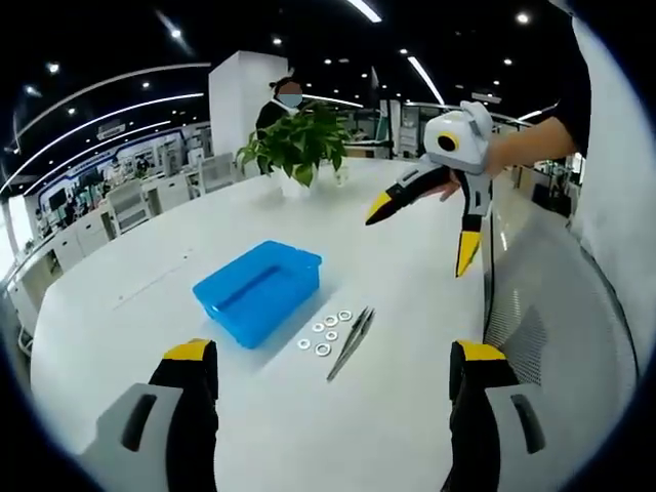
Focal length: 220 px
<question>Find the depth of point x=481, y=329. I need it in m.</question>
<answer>0.233m</answer>
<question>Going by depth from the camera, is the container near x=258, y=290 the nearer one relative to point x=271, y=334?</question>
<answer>no</answer>
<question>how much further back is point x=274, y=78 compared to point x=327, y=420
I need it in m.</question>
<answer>2.557m</answer>
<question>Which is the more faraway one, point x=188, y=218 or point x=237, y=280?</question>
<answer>point x=188, y=218</answer>
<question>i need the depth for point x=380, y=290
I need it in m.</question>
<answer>0.325m</answer>
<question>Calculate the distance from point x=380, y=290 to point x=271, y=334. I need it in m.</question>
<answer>0.175m</answer>
